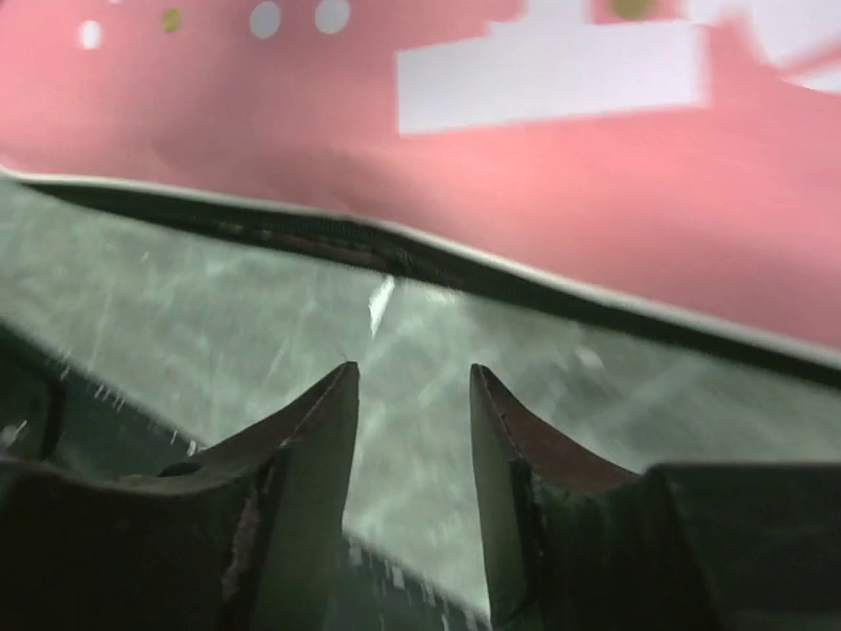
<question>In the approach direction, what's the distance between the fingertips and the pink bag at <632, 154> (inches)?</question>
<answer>2.3 in along the approach axis.</answer>
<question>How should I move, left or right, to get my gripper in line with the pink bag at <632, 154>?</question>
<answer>right</answer>
